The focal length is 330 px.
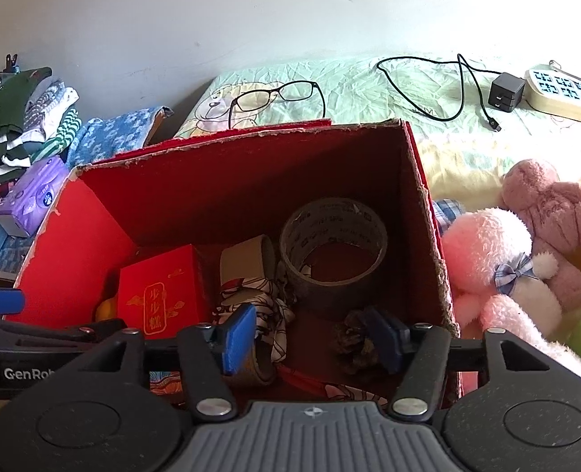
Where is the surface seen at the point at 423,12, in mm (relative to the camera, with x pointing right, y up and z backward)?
(232, 403, -470)

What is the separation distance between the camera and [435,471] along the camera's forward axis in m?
0.038

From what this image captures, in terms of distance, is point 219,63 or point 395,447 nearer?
point 395,447

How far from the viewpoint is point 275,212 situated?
0.972ft

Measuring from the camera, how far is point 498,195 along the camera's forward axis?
1.020 ft

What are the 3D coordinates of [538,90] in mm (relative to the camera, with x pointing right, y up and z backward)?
(372, 222, -370)

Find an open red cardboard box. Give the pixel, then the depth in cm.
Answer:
[426, 215], 16.0 cm

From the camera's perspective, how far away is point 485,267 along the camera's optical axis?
20.9 centimetres

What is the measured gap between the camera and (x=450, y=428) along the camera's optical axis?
47 millimetres

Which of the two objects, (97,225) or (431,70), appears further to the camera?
(431,70)

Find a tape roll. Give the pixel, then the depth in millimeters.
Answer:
(334, 246), 311 millimeters

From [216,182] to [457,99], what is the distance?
1.260 feet

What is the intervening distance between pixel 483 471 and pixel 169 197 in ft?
0.981

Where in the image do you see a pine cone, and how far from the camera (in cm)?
(354, 345), 21.7 cm

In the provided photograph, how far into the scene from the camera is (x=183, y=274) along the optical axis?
10.67 inches

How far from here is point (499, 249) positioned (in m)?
0.206

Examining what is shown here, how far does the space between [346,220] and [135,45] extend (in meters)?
0.636

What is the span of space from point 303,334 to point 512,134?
37.4cm

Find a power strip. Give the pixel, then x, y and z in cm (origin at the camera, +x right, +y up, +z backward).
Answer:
(567, 94), at (42.7, 22.1, -35.3)

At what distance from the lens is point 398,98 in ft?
1.483

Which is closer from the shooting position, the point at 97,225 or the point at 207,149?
the point at 207,149
